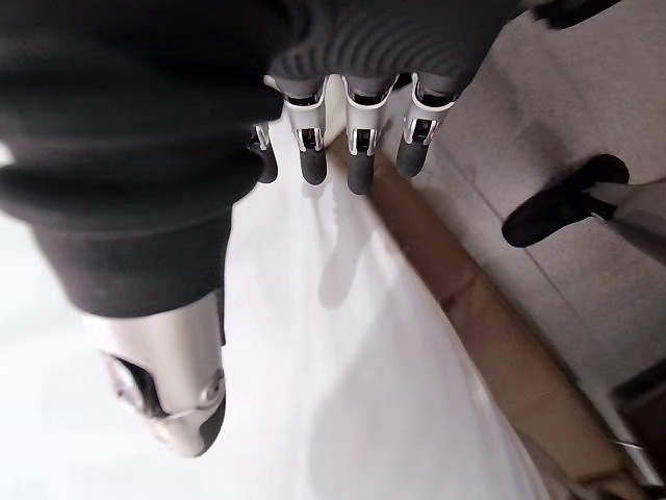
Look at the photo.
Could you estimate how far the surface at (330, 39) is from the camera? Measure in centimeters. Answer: 6.0 cm
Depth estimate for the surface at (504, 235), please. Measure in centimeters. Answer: 63.4 cm
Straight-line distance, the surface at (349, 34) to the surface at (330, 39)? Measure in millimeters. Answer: 4 mm
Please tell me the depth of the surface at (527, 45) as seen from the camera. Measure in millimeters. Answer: 546 mm
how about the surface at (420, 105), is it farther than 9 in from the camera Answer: no
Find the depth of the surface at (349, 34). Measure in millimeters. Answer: 61 mm
